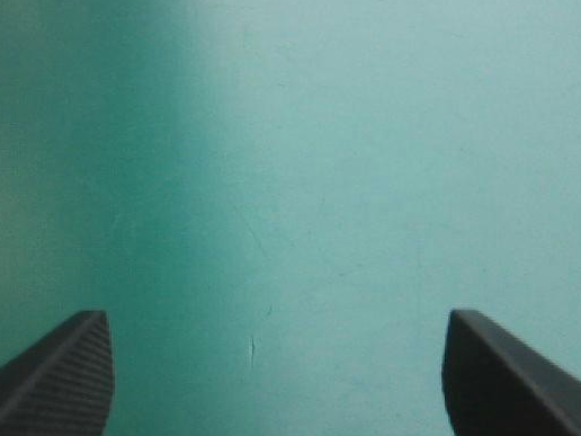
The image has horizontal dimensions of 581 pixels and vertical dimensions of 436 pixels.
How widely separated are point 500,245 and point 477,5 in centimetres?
14.4

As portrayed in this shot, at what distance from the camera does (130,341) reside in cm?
20.8

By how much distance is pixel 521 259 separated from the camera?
0.23 meters

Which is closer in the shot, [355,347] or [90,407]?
[90,407]

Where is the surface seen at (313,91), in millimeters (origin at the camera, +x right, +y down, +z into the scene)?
(11, -61, 268)

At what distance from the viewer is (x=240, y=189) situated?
0.24 meters

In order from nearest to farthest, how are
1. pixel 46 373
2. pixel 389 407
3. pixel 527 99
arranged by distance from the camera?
pixel 46 373 < pixel 389 407 < pixel 527 99

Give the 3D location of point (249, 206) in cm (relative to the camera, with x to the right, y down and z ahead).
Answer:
(-1.8, -0.5, 23.7)

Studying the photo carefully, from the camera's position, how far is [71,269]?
22.0 cm

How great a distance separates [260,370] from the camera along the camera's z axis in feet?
0.67

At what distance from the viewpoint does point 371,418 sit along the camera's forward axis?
7.85 inches

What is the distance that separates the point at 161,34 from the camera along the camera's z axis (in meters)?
0.28

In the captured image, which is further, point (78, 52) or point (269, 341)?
point (78, 52)

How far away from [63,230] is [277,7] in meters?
0.16

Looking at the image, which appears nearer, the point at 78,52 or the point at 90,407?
the point at 90,407

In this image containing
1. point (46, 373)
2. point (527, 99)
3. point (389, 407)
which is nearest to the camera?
point (46, 373)

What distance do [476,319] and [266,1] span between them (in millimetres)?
236

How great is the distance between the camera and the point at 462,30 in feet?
0.96

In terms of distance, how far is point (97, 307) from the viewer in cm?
21.4

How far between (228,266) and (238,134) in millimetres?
66

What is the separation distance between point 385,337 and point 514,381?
4.87 inches

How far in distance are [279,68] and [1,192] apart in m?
0.14

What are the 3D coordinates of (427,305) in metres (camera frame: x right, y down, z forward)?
(0.053, 0.034, 0.220)
